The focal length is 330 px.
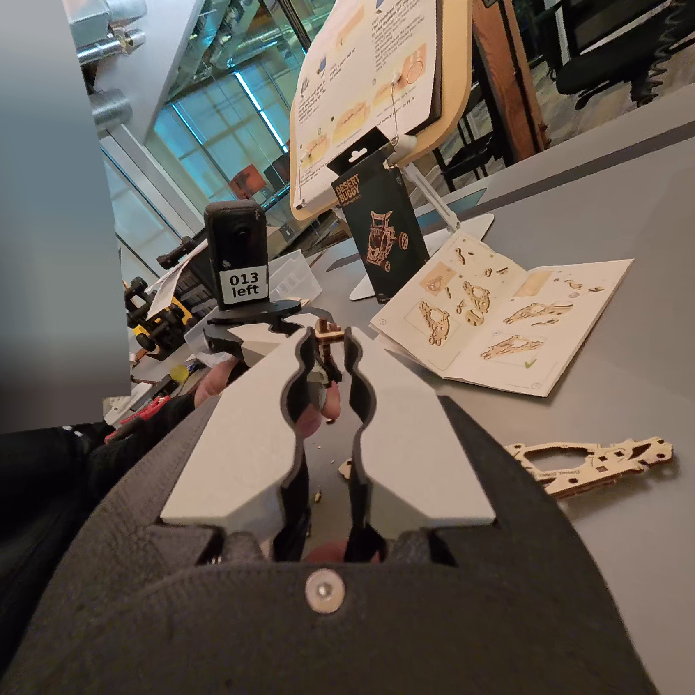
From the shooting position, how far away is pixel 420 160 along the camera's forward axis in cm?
397.2

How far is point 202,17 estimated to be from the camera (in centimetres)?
367.9

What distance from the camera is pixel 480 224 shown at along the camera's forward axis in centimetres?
53.1

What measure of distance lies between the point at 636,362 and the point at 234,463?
0.870 ft

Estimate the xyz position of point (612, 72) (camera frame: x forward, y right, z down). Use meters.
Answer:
(1.451, 1.053, -1.094)

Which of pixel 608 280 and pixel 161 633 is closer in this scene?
pixel 161 633

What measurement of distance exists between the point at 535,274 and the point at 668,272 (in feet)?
0.332

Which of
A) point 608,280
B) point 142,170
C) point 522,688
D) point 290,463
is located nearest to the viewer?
point 522,688

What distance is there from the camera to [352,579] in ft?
0.162

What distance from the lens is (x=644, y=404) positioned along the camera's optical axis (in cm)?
20.5

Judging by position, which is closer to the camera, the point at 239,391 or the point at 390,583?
the point at 390,583

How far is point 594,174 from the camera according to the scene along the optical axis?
454 mm

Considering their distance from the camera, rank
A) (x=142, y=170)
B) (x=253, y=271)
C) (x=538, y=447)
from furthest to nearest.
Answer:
(x=142, y=170) → (x=253, y=271) → (x=538, y=447)

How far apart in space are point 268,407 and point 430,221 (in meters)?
0.691

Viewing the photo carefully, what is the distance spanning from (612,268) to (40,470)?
0.506 metres

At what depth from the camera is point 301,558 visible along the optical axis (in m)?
0.249

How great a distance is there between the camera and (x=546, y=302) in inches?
12.31

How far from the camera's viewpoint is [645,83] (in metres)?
1.487

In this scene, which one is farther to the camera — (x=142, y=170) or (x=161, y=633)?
(x=142, y=170)

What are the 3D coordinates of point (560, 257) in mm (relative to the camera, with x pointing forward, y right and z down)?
(360, 217, -91)

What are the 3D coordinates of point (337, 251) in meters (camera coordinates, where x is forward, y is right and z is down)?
(0.962, -0.034, -0.269)

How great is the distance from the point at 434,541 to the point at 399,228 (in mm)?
404

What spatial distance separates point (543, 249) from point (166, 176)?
5597 mm
